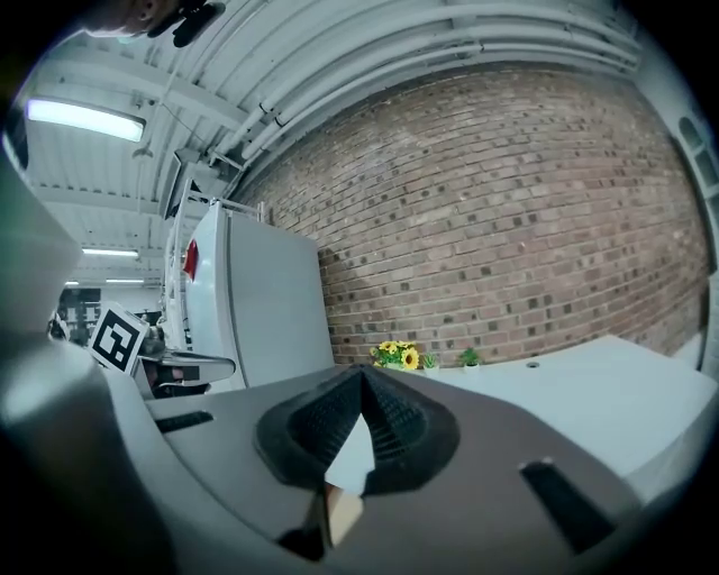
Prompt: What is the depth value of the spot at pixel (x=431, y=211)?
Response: 0.699 meters

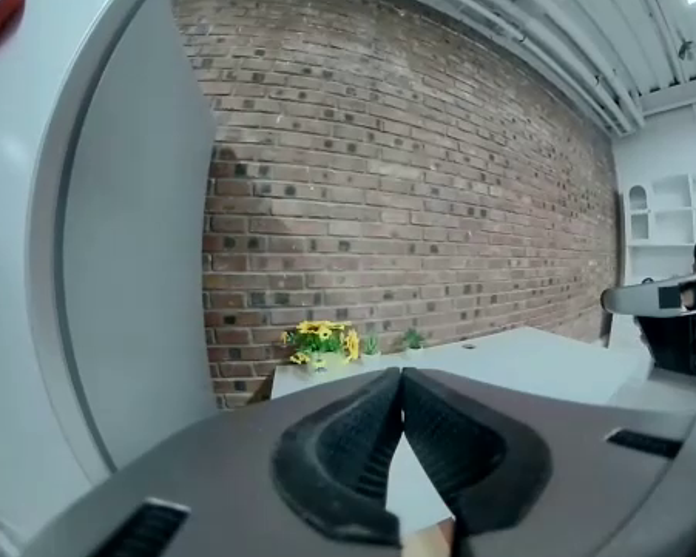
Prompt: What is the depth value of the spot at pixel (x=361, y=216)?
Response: 0.771 meters

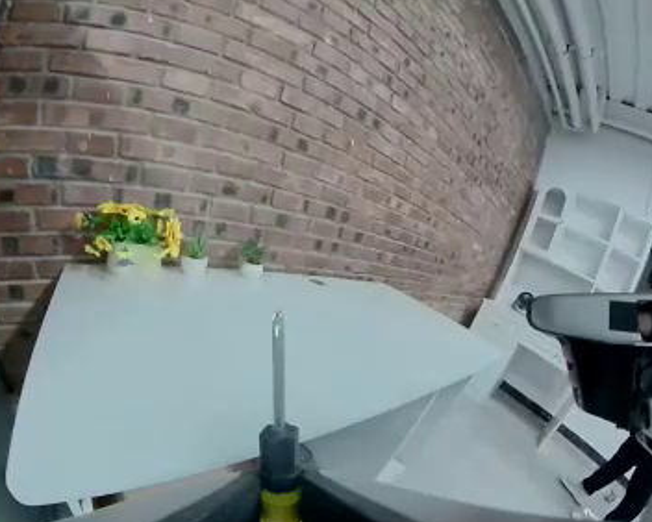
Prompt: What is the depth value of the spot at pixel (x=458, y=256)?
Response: 1.775 meters

